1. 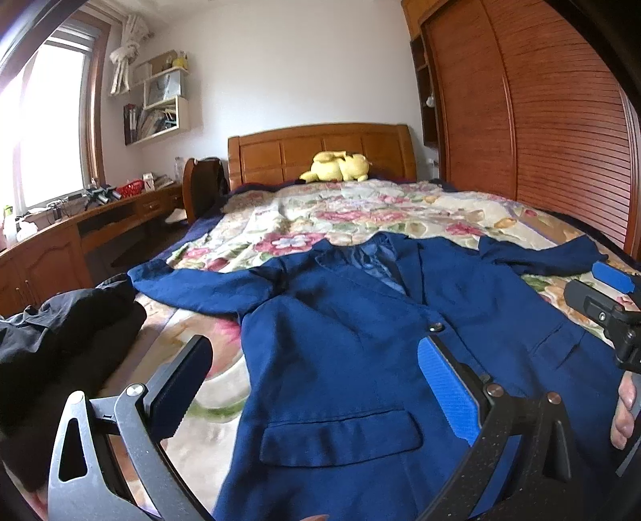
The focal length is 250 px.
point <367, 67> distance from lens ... 146.6 centimetres.
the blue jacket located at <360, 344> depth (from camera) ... 26.8 centimetres.
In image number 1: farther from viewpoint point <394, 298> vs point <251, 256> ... Point <251, 256>.
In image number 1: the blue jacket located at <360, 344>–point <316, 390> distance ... 8.0 centimetres.
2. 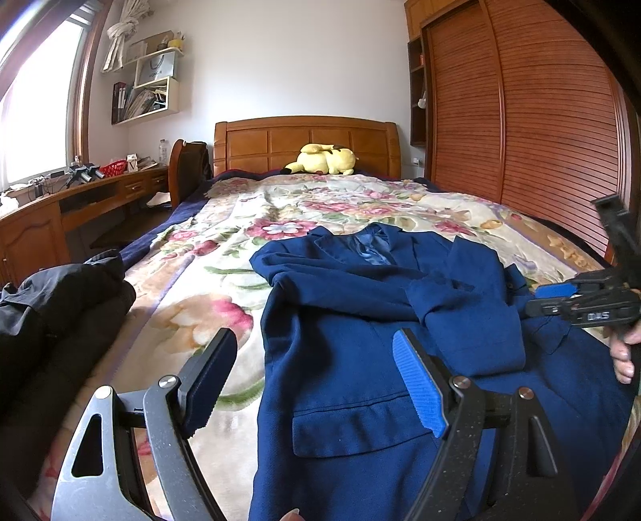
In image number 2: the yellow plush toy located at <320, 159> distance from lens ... 147.1 centimetres.
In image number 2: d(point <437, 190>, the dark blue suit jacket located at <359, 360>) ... 144.0 centimetres.
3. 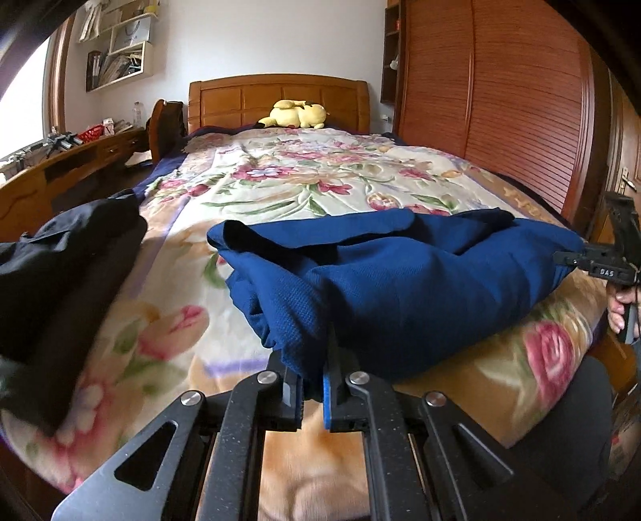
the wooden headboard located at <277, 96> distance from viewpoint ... 149.3 centimetres.
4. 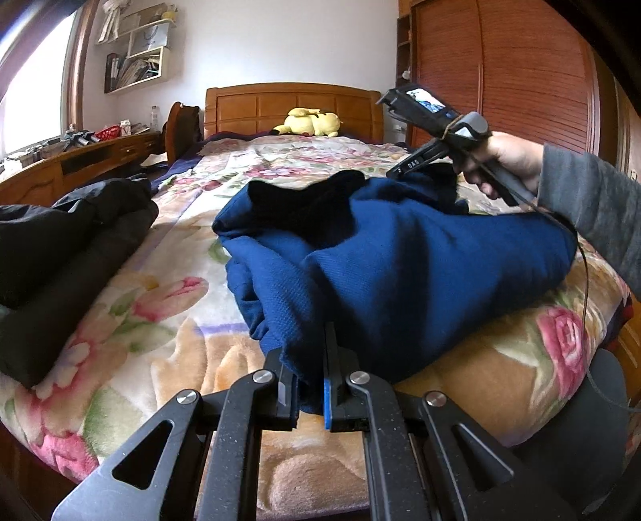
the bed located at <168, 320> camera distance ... 18.2 centimetres.
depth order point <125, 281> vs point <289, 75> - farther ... Point <289, 75>.
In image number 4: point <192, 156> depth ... 113.1 centimetres.
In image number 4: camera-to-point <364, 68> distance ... 153.7 centimetres.
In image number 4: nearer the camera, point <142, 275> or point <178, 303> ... Point <178, 303>.
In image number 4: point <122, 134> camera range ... 109.1 centimetres.
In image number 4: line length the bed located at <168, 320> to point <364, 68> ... 225.4 centimetres.
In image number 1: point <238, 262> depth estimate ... 56.9 centimetres.
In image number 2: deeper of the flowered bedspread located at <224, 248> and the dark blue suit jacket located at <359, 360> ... The flowered bedspread.
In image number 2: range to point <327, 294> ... 29.2 centimetres.
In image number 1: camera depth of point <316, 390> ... 21.4 centimetres.
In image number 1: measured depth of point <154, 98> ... 128.0 centimetres.
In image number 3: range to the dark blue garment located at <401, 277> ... 12.6 centimetres.
